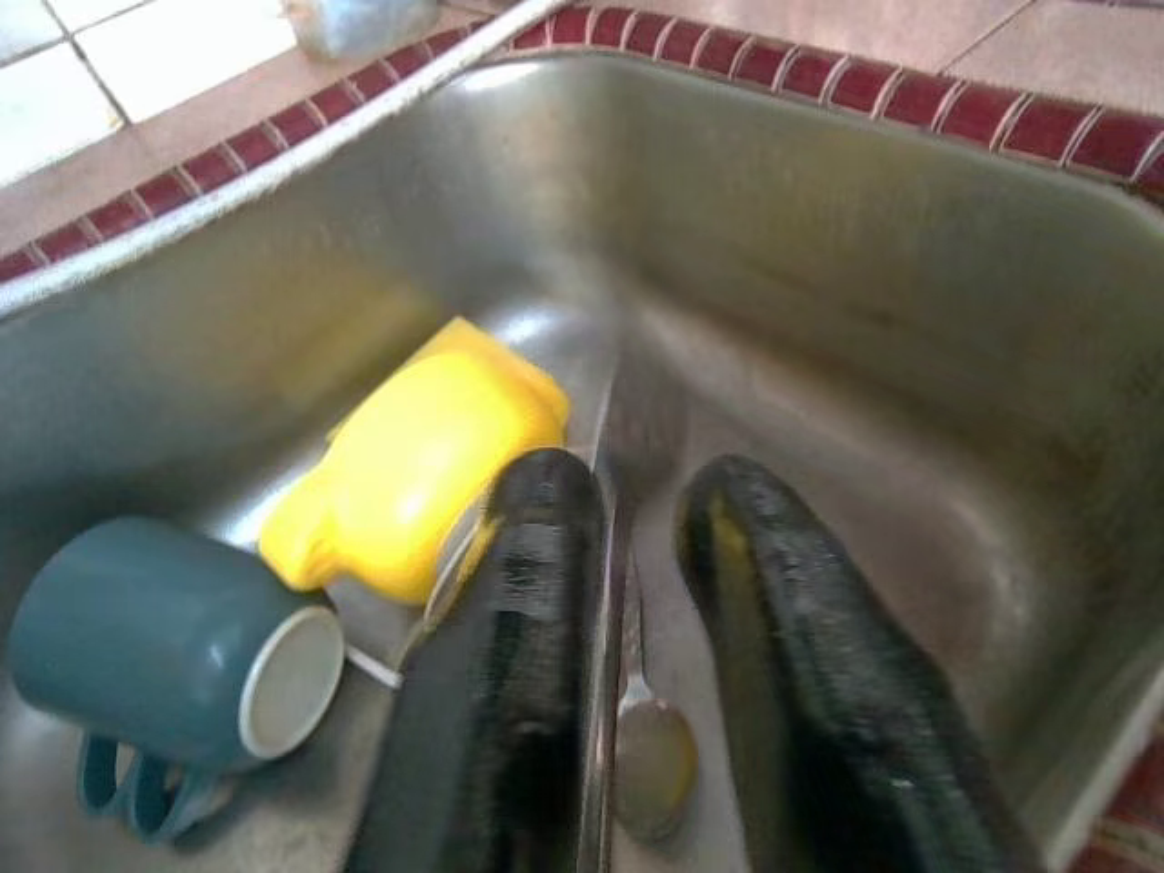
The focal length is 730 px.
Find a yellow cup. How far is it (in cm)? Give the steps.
Location: (410, 464)
Opposite edges: (347, 416), (461, 518)
Size in pixels = sqrt((461 - 347)**2 + (518 - 416)**2) = 153 px
Real size ~ 5.5 cm
Distance from the camera = focal length * real size / size in pixels = 730 * 5.5 / 153 = 26.2 cm
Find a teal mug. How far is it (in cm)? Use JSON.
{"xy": [155, 644], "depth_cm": 25.4}
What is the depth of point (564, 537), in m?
0.075
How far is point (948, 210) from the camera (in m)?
0.231
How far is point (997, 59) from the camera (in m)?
0.222
